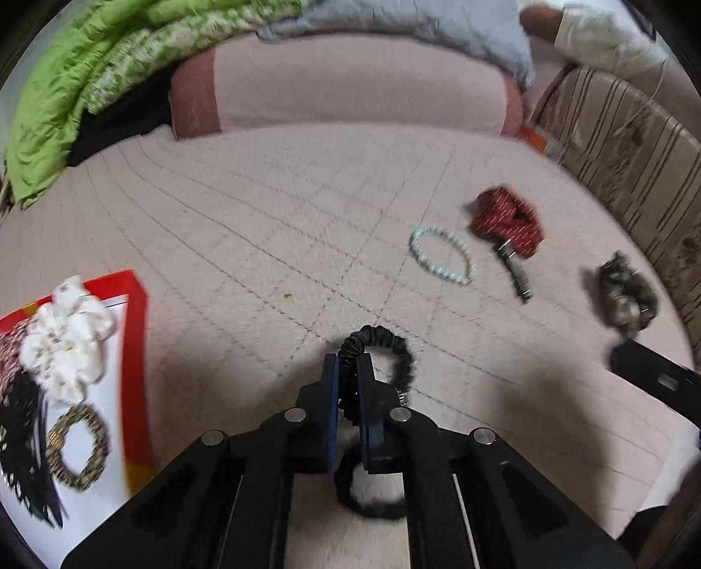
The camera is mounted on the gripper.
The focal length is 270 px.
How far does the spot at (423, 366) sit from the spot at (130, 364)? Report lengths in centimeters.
17.4 cm
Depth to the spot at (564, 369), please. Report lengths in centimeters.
15.6 cm
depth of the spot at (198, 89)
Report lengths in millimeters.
304 mm
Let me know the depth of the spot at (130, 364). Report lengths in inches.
4.4 in
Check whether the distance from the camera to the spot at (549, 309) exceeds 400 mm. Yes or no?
no
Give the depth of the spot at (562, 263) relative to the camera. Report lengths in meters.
0.231 m
